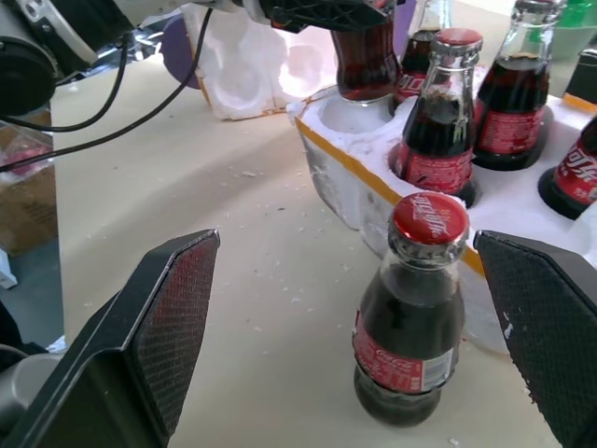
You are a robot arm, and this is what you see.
> If I'm looking through this camera, how far away is the surface at (234, 35)? (in centimeters) Digits only.
44.4
> Compare the surface at (517, 207) with the surface at (272, 177): which one is closer to the camera?
surface at (517, 207)
> Give an estimate of the distance between the surface at (341, 89) and the surface at (595, 33). (in centimeters) Digits only.
35.8
> How far is the surface at (272, 177) away from the surface at (391, 431)? (in centimeters) Digits only.
30.1
